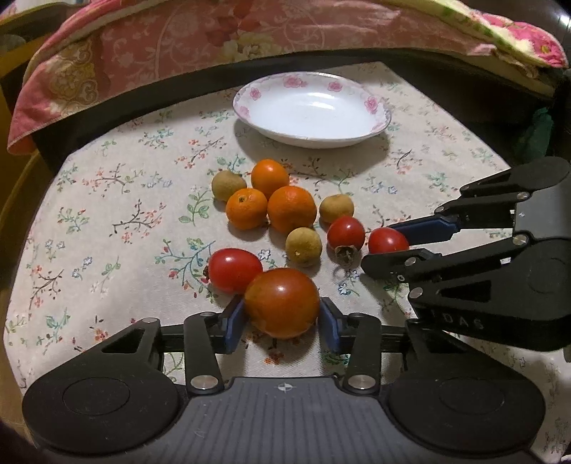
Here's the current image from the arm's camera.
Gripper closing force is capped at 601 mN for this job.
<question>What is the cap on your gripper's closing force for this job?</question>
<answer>601 mN</answer>
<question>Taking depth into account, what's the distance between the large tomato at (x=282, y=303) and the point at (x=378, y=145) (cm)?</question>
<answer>23.2 cm.</answer>
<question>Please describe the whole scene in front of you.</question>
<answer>A table covered in a pale floral pattern holds a group of small round tomato-like items in orange, red and dull yellow, with a shallow bowl that is pink inside and white outside behind them. Black gripper parts come in from the bottom and the right, close to the items. Along the back is a dark curved edge with pink floral fabric over it.</answer>
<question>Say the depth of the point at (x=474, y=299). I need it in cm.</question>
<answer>8.9 cm.</answer>
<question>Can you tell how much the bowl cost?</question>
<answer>No, I can't tell the bowl's price from the picture.</answer>
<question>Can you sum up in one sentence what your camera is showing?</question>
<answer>A black gripper is over a table with a floral-patterned covering, where a cluster of orange, red and yellowish tomato-like items sits in front of a pink and white bowl.</answer>
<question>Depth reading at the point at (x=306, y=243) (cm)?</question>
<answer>17.7 cm.</answer>
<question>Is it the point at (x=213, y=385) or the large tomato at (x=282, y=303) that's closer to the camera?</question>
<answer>The point at (x=213, y=385).</answer>
